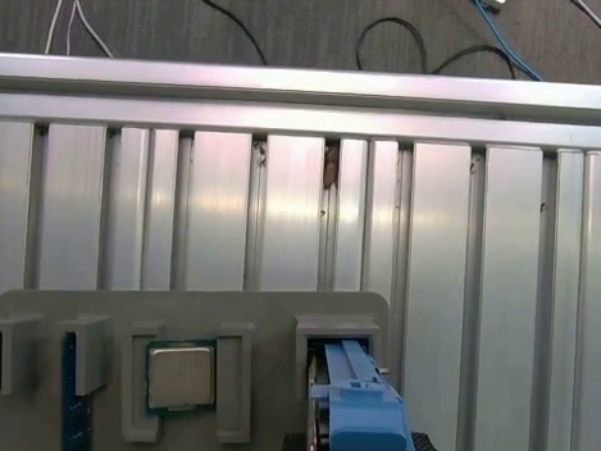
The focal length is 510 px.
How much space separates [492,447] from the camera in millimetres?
263

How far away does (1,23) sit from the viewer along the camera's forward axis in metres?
1.197

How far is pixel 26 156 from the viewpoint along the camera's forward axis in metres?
0.286

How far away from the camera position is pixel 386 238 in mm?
275

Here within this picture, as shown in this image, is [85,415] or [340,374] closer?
[340,374]

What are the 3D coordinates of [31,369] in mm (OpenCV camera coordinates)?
(-138, 74, 260)

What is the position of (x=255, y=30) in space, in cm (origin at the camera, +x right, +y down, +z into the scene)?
(-9.9, -43.6, 117.2)

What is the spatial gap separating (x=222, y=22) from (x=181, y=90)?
3.196 ft

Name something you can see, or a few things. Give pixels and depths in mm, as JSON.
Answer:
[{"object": "slatted metal desk", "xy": [555, 332], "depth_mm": 267}, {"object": "CPU chip", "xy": [181, 376], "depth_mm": 254}, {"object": "disk", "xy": [359, 388], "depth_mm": 140}]

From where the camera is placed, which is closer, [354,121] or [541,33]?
[354,121]

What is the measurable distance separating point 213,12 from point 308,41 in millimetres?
224

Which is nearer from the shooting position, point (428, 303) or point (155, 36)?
point (428, 303)

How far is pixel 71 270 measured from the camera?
0.914ft

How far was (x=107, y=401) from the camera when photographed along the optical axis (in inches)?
10.35

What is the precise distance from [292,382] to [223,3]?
3.609ft

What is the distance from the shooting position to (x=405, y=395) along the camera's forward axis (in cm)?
26.6

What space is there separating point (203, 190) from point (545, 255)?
0.625 feet

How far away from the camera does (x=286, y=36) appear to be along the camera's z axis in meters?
1.169
